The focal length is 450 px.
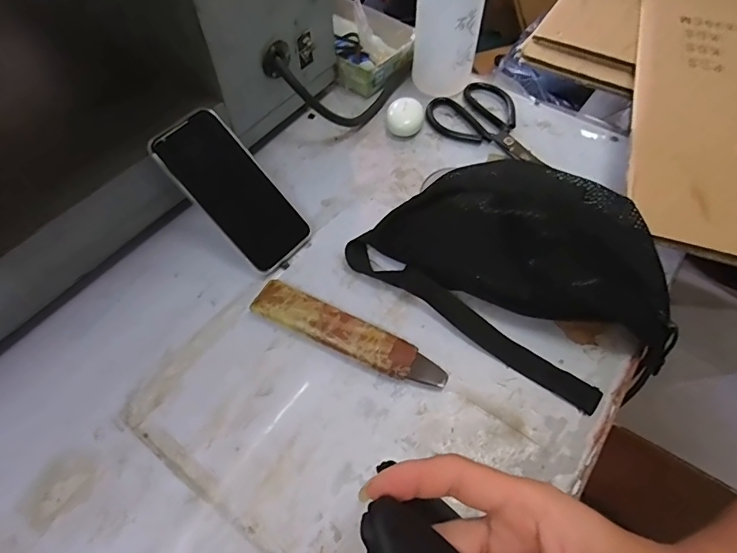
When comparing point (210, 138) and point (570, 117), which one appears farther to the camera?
point (570, 117)

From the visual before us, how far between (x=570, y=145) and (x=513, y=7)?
183.4 centimetres

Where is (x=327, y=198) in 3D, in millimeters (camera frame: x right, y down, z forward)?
(-47, -90, 518)

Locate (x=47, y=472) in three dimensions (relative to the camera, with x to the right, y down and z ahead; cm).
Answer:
(-25.7, 15.8, 36.3)

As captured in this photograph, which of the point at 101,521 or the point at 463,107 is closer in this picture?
the point at 101,521

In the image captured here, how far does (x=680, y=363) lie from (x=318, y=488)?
2.649ft

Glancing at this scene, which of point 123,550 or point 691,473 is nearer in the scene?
point 123,550

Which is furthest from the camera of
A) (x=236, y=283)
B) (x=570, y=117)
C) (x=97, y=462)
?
(x=570, y=117)

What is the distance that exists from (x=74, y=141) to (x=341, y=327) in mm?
366

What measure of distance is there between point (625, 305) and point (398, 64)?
423 mm

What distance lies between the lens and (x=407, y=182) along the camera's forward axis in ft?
1.74

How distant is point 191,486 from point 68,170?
35.4cm

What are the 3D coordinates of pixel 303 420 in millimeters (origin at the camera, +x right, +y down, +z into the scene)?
(-55, 121, 380)

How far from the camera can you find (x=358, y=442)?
371mm

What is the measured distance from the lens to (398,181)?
531 millimetres

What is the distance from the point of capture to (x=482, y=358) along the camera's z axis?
15.97 inches

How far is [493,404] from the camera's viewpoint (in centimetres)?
38.3

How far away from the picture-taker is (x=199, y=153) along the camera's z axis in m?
0.44

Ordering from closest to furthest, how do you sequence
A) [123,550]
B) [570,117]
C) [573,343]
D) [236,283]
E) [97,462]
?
1. [123,550]
2. [97,462]
3. [573,343]
4. [236,283]
5. [570,117]

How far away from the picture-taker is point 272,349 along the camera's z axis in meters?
0.42

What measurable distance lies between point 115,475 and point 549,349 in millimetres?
380

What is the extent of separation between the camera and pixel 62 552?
33.3 cm

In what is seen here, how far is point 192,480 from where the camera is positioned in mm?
358
